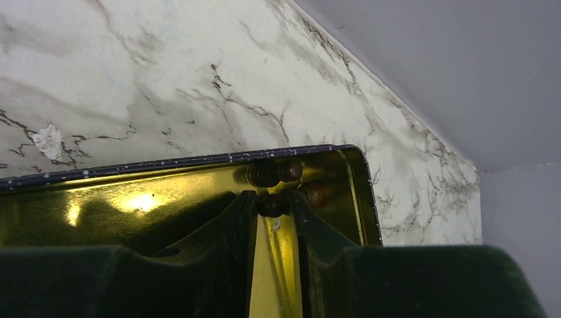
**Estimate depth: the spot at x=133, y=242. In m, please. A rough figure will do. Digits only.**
0.12

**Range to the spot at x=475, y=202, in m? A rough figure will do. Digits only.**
0.43

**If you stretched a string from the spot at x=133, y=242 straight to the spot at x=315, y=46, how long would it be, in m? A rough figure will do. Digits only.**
0.18

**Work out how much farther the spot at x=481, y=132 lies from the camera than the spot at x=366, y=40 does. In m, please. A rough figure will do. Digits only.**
0.12

